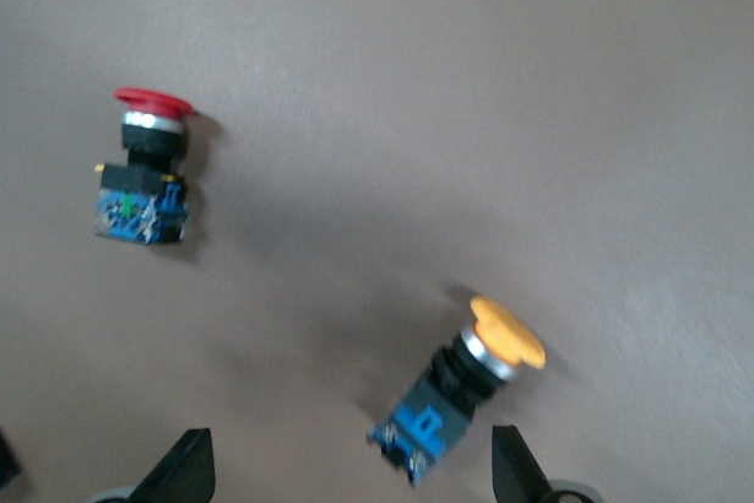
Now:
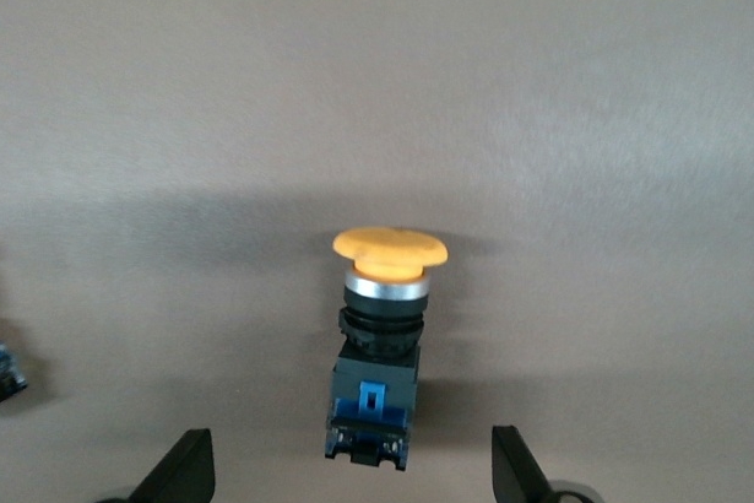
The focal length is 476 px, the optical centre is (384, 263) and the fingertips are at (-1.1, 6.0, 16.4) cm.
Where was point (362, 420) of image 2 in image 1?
[410, 432]
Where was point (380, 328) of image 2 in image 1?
[465, 380]
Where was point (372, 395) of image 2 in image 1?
[428, 420]
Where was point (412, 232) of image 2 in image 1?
[526, 329]
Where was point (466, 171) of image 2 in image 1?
[589, 311]
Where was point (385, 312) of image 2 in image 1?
[476, 371]
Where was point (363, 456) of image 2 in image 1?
[389, 460]
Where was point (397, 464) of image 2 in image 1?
[411, 481]
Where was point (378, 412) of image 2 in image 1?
[424, 435]
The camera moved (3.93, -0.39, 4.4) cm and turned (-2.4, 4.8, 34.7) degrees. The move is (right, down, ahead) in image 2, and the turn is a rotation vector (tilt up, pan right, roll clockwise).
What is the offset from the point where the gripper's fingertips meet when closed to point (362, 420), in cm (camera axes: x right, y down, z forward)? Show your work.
In image 1: (410, 432)
Lens distortion: small
Corrected for the turn = (410, 432) rotated by (2.4, -4.8, -34.7) degrees = (456, 377)
Disparity in x = 456 − 362 = 94 px
Pixels from centre = 456 − 384 = 72 px
Depth = (focal length × move right − pixels from centre × move ahead) ÷ disparity = (476 × 3.93 − 72 × 4.4) ÷ 94 = (1870.68 − 316.8) ÷ 94 = 1553.88 ÷ 94 = 16.5 cm
Right of the camera = (x − centre x) × depth ÷ focal length = (362 − 384) × 16.5 ÷ 476 = -0.8 cm
Down from the camera = (y − centre y) × depth ÷ focal length = (420 − 263) × 16.5 ÷ 476 = 5.4 cm
From the fingertips = (right, down, depth) − fingertips = (-0.8, 5.4, 16.5) − (-1.1, 6.0, 16.4) = (0.3, -0.6, 0.1) cm
Between the fingers? yes
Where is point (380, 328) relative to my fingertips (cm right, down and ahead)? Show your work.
In image 1: (465, 380)
Lens distortion: small
Corrected for the turn = (465, 380) rotated by (2.4, -4.8, -34.7) degrees = (471, 305)
Disparity in x = 471 − 380 = 91 px
Pixels from centre = 471 − 384 = 87 px
Depth = (focal length × move right − pixels from centre × move ahead) ÷ disparity = (476 × 3.93 − 87 × 4.4) ÷ 91 = (1870.68 − 382.8) ÷ 91 = 1487.88 ÷ 91 = 16.4 cm
Right of the camera = (x − centre x) × depth ÷ focal length = (380 − 384) × 16.4 ÷ 476 = -0.1 cm
Down from the camera = (y − centre y) × depth ÷ focal length = (328 − 263) × 16.4 ÷ 476 = 2.2 cm
From the fingertips = (right, down, depth) − fingertips = (-0.1, 2.2, 16.4) − (-1.1, 6.0, 16.4) = (1.0, -3.8, 0.0) cm
Between the fingers? no
